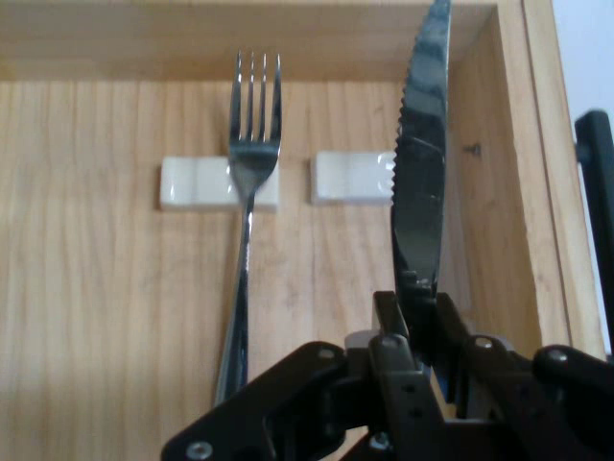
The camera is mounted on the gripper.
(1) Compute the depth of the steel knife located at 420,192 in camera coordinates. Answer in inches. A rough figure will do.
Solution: That's 7 in.
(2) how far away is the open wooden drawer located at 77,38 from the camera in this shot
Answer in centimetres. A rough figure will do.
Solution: Estimated at 34 cm.
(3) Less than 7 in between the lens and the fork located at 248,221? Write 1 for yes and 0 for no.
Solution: 0
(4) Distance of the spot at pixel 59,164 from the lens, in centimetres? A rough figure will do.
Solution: Around 37 cm.
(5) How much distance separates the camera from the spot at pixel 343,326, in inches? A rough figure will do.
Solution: Approximately 14 in.
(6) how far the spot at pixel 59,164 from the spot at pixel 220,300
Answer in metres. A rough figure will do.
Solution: Roughly 0.13 m in a straight line.
